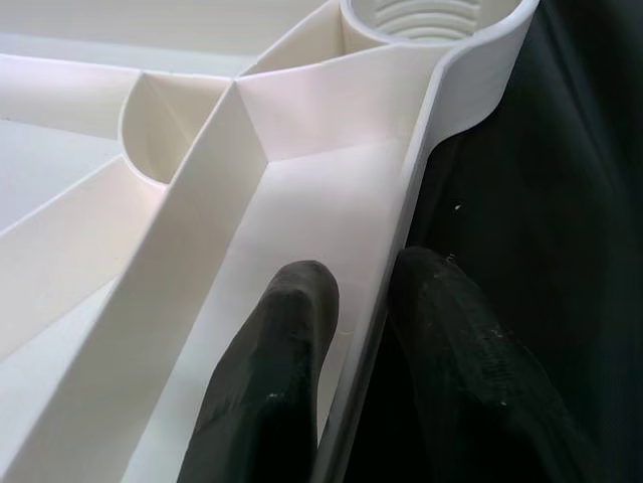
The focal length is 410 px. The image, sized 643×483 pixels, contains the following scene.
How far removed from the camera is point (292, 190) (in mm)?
160

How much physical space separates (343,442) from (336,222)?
8.4 centimetres

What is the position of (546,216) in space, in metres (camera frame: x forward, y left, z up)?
(0.128, -0.071, 0.007)

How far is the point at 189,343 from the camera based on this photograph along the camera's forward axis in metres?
0.134

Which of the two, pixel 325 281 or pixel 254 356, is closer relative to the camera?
pixel 254 356

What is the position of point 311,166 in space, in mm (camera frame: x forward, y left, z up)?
(161, 4, 29)

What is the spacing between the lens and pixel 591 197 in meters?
0.130

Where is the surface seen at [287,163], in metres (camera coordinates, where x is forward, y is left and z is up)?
(0.167, 0.014, 0.031)

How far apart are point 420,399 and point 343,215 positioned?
82mm

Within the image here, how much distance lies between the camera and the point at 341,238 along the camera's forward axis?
14.1 cm

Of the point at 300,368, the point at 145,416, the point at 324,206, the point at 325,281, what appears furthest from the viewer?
the point at 324,206

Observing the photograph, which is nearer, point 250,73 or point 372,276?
point 372,276

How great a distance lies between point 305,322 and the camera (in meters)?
0.067

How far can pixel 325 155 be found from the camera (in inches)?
6.22

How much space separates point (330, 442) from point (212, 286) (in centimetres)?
8.6

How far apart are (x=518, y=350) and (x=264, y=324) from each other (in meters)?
0.040

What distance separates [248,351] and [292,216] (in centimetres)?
9.6

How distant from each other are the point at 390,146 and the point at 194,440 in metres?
0.108

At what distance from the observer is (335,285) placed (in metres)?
0.092

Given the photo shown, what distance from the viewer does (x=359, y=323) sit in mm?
94

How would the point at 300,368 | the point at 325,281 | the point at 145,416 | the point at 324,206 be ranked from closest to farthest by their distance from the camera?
the point at 300,368 → the point at 325,281 → the point at 145,416 → the point at 324,206

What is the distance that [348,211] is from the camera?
0.478ft

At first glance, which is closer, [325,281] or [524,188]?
[325,281]
